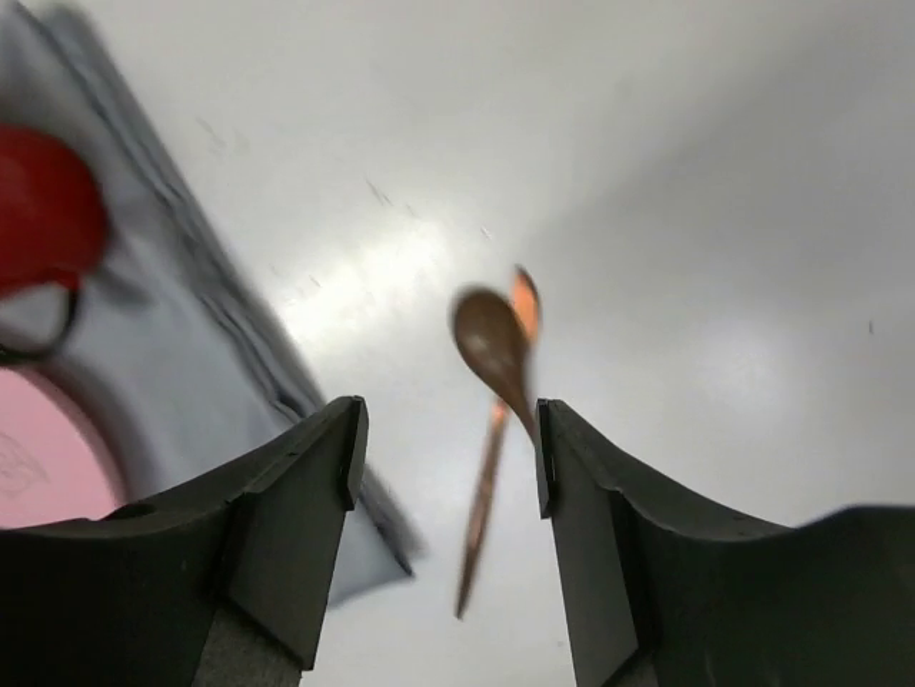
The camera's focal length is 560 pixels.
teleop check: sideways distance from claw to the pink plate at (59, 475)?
256 mm left.
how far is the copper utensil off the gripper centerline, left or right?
12 mm right.
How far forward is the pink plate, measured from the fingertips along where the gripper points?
78 mm.
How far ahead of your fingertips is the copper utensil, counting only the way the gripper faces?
95 mm.
